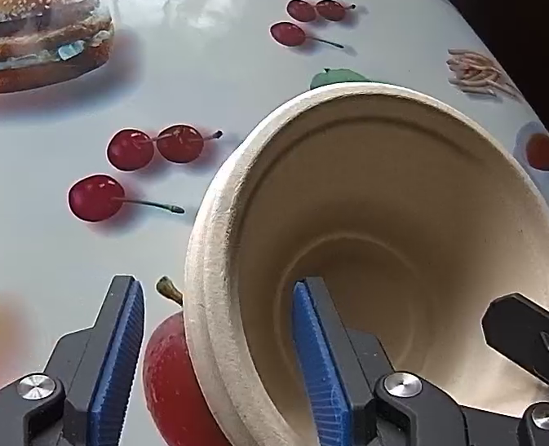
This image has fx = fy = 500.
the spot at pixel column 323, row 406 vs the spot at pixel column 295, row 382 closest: spot at pixel column 323, row 406
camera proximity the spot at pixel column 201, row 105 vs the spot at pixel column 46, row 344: spot at pixel column 46, row 344
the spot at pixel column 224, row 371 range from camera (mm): 105
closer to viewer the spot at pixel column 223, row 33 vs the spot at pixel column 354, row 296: spot at pixel column 354, row 296
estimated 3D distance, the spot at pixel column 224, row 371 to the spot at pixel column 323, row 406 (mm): 25
